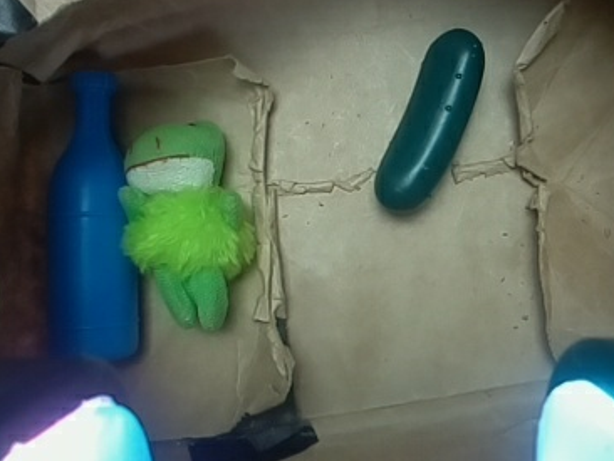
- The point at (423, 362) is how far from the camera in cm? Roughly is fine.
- Approx. 22 centimetres
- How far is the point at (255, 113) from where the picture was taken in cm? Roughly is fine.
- Approx. 22 centimetres
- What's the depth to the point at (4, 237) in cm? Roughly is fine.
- Approx. 20 centimetres
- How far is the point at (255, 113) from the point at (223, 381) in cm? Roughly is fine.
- Approx. 11 centimetres
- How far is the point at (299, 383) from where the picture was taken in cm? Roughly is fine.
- Approx. 22 centimetres
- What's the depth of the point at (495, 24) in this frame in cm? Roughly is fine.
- Approx. 21 centimetres
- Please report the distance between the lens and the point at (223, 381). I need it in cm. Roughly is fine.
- Approx. 22 centimetres
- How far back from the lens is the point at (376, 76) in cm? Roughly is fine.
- Approx. 22 centimetres
